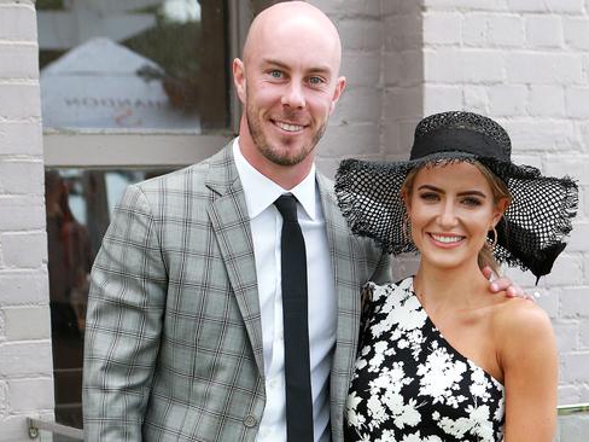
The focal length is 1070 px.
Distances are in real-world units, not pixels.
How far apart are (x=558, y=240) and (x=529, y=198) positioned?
137 millimetres

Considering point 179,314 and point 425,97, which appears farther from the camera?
point 425,97

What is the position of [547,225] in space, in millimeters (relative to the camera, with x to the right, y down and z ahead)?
(579, 10, 2447)

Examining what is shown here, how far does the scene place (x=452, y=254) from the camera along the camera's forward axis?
7.54 feet

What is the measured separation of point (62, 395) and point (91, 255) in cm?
48

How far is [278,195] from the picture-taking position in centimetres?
237

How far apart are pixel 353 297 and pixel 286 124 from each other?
0.43 m

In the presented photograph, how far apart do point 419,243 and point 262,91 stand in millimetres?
476

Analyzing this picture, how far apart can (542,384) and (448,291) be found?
1.05 feet

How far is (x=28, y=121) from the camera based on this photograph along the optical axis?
3.18m

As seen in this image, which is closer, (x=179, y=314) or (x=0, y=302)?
(x=179, y=314)

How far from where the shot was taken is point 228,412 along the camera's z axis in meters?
2.27

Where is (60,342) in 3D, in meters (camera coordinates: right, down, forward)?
(-0.79, 0.41, 3.64)

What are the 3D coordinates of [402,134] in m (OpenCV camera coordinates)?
(0.36, -0.29, 3.55)

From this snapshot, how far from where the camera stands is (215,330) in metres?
2.28

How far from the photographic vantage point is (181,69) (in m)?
3.74

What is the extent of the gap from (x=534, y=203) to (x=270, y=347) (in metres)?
0.68

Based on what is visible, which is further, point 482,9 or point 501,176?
point 482,9

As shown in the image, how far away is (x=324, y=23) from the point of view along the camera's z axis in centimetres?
233

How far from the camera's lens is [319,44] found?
2291mm

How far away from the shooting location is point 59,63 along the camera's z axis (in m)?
3.63
